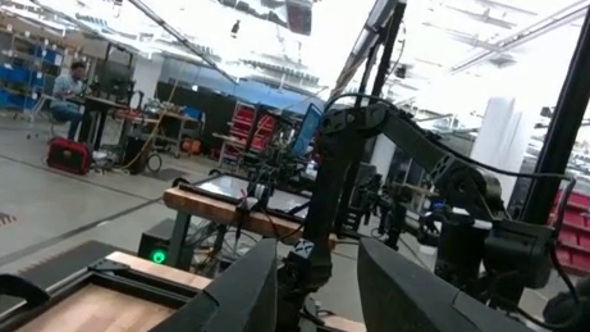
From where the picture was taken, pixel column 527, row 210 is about 0.71 m away.
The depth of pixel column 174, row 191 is 1.77 m.
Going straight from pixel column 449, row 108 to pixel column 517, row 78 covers 0.88 m.
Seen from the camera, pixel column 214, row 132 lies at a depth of 5.97 m.
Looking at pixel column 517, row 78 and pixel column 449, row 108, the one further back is pixel column 449, row 108.
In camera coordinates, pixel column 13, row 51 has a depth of 5.30 m.
